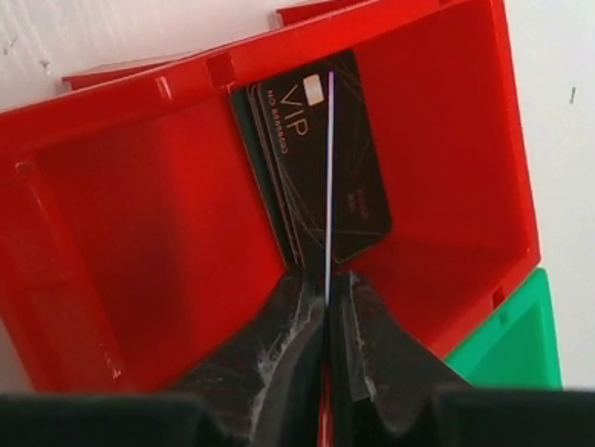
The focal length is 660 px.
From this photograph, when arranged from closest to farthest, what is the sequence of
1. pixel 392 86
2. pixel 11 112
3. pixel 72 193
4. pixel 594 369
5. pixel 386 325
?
1. pixel 386 325
2. pixel 11 112
3. pixel 72 193
4. pixel 392 86
5. pixel 594 369

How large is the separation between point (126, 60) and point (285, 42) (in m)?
0.08

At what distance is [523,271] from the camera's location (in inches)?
9.81

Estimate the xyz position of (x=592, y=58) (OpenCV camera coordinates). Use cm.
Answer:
(20.3, -11.3, 43.5)

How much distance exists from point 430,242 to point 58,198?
0.15 meters

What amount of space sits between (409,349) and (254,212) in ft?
0.56

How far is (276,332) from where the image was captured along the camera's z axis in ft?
0.32

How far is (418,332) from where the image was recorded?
22.4 centimetres

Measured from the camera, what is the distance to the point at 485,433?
1.25 inches

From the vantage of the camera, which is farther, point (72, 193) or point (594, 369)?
point (594, 369)

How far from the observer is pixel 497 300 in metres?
0.24

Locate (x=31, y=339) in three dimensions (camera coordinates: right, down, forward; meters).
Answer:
(-0.068, 0.029, 0.174)

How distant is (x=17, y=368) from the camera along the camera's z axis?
0.21 m

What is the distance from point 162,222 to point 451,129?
113 millimetres

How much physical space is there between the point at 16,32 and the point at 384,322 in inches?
5.92

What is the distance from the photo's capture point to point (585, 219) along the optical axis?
0.45 m

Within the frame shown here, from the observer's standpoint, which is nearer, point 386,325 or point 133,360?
point 386,325

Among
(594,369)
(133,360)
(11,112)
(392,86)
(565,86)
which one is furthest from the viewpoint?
(594,369)

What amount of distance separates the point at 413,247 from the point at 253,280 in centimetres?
7.3

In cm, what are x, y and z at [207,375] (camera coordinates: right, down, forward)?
(-1.1, 1.8, 8.1)

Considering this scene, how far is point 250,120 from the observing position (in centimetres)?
24.6

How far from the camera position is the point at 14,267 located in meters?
0.17

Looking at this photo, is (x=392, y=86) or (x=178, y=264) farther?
(x=392, y=86)
